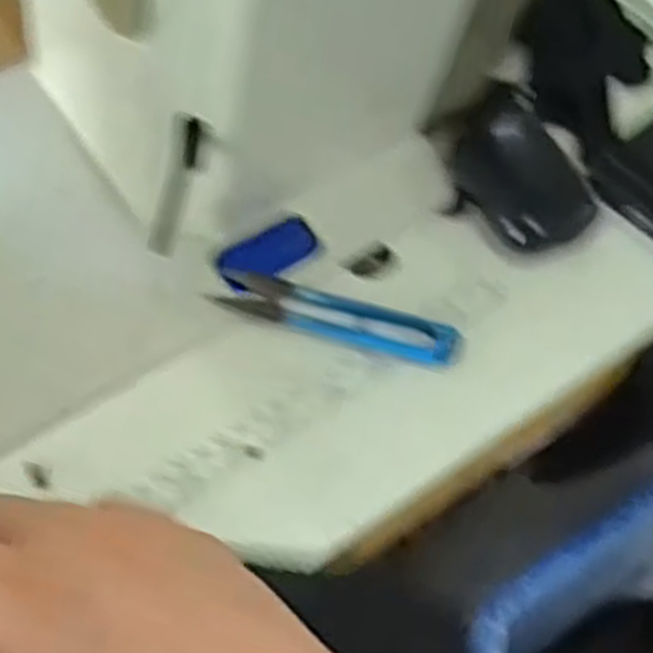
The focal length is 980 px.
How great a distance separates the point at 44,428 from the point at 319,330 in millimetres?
129

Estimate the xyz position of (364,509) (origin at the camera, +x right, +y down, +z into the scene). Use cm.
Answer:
(1.6, 7.8, 41.3)

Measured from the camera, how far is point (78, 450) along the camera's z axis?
1.354 ft

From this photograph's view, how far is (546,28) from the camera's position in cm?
55.1

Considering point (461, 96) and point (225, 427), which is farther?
point (461, 96)

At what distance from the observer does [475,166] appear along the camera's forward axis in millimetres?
506

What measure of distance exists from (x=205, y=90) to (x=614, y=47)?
0.29m

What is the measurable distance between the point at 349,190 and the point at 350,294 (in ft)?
0.20

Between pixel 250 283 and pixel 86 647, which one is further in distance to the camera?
pixel 250 283

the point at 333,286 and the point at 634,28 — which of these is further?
the point at 634,28

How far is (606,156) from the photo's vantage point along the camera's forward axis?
1.709ft

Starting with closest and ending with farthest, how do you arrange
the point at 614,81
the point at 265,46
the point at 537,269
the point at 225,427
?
1. the point at 265,46
2. the point at 225,427
3. the point at 537,269
4. the point at 614,81

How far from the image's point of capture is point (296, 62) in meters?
0.38

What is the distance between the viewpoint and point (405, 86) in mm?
455

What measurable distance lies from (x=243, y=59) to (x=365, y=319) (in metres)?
0.14

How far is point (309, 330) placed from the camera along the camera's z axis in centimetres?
45.0

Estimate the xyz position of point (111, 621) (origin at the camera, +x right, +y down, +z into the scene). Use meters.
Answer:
(-0.049, 0.067, 0.221)

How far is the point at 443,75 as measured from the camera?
46.4 centimetres

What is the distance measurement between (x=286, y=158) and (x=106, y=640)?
278 millimetres

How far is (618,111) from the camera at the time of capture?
1.759ft

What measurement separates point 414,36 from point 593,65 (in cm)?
16.9

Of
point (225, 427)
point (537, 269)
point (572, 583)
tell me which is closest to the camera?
point (225, 427)

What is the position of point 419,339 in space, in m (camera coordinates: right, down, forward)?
(0.042, 0.006, 0.444)
